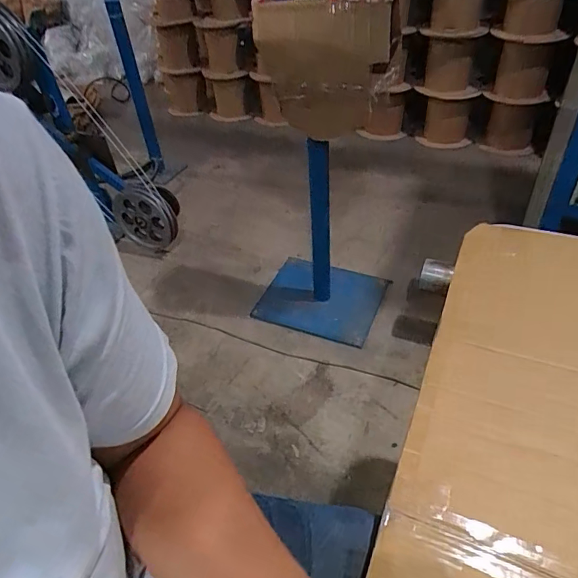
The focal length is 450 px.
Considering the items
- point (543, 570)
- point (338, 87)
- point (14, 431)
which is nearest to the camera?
point (14, 431)

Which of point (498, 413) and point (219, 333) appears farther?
point (219, 333)

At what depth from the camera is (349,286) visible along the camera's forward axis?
1.82 meters

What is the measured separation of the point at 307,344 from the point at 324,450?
1.358 ft

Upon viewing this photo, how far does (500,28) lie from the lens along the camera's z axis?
2235 millimetres

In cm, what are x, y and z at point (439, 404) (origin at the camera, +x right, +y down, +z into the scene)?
(19.2, 14.9, 58.2)

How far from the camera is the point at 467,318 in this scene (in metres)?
0.69

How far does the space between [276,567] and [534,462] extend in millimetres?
394

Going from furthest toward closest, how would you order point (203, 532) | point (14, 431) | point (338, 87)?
point (338, 87) > point (203, 532) > point (14, 431)

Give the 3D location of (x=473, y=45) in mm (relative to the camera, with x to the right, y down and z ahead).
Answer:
(939, -1235, 2305)

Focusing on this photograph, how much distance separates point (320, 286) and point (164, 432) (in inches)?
56.08

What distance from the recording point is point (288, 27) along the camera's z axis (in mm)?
1056

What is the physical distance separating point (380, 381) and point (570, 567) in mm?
1045

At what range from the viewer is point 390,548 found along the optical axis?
469 millimetres

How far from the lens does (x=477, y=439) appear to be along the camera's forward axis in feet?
1.81

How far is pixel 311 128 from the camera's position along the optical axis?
144.3 cm

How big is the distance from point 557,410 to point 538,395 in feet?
0.09

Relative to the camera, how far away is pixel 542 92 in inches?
92.56

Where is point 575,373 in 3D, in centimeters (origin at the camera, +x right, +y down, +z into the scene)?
(38.8, 11.4, 61.5)

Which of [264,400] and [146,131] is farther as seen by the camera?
[146,131]

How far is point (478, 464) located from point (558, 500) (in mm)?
85

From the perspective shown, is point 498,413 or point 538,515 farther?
point 498,413

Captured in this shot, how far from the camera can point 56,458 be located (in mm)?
237
